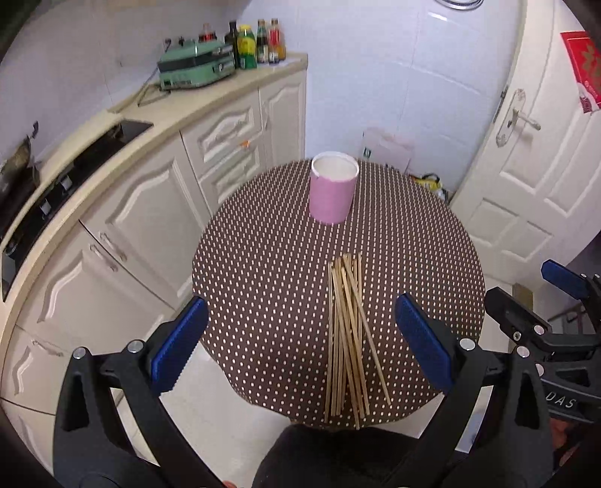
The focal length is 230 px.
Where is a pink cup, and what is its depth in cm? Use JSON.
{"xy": [334, 192], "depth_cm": 36.8}
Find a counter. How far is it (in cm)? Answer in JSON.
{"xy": [210, 109], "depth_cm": 63.9}
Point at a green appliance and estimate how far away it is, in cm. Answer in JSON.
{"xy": [191, 69], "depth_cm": 63.3}
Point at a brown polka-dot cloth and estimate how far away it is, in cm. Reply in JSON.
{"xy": [271, 277], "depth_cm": 36.4}
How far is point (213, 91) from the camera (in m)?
0.685
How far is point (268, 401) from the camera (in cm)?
25.0
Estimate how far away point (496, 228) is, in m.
0.841
